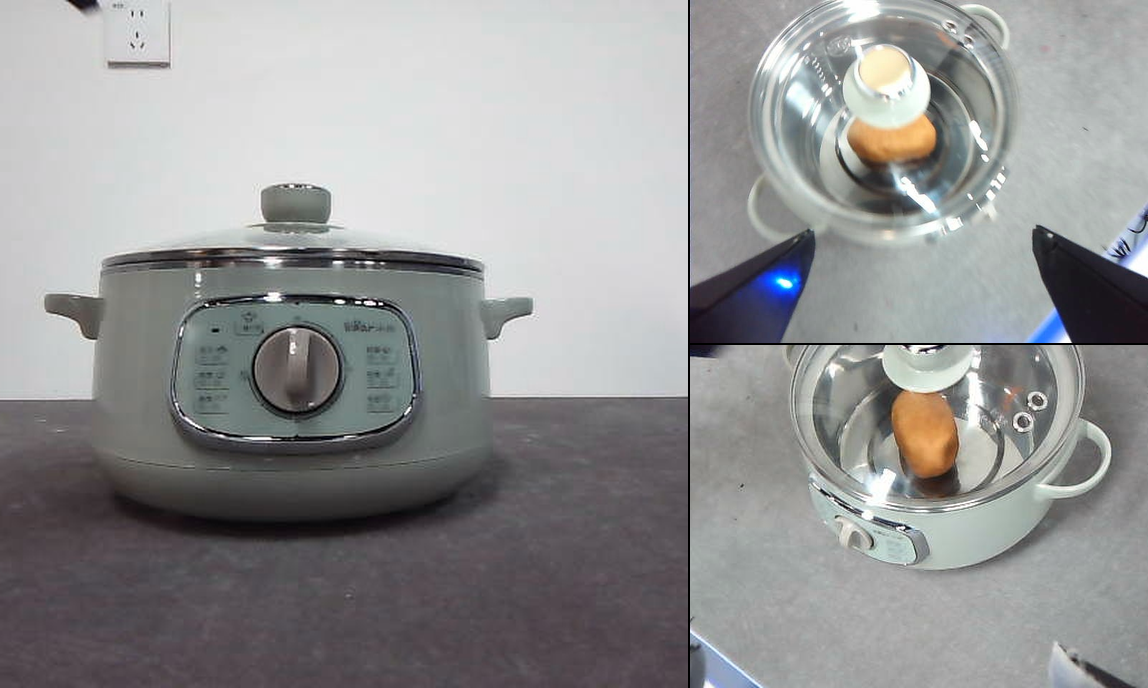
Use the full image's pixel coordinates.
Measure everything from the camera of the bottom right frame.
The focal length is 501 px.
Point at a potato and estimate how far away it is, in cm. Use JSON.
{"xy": [924, 432], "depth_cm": 43.6}
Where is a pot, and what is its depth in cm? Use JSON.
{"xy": [970, 536], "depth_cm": 41.6}
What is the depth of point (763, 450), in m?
0.58
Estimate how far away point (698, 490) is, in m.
0.57
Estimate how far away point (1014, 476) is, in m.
0.38
